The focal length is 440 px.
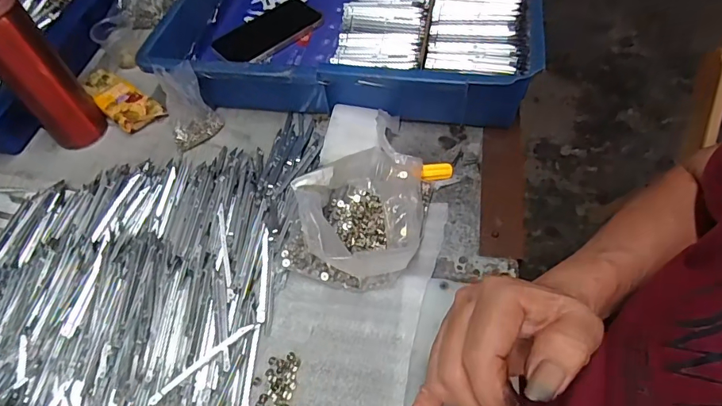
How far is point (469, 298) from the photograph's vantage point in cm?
23.8

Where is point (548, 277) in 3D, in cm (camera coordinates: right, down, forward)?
(12.1, 4.8, 28.6)

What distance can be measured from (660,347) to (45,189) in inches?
21.59

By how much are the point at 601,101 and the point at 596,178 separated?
0.292 metres

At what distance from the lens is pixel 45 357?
0.348 m

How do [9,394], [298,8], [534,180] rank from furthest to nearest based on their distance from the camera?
1. [534,180]
2. [298,8]
3. [9,394]

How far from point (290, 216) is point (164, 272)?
11.8cm

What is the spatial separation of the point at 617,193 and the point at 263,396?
3.568 feet

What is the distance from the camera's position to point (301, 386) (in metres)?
0.352

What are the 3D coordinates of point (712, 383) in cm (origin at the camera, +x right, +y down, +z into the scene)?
(16.0, 8.2, 20.3)

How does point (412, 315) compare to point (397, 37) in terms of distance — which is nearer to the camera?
point (412, 315)

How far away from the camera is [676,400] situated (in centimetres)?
21.6

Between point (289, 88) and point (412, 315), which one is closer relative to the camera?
point (412, 315)

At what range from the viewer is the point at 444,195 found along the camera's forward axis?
0.439 metres

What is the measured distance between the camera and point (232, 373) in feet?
1.160

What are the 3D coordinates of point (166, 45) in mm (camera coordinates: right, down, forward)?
(-217, -175, 494)

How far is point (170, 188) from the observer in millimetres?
438

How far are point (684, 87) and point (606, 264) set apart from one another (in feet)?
3.957

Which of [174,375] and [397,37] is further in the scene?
[397,37]

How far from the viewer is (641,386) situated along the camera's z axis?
23.8cm

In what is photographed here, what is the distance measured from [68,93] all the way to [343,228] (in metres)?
0.334

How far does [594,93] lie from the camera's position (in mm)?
1316

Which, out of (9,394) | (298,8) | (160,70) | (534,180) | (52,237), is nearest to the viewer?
(9,394)
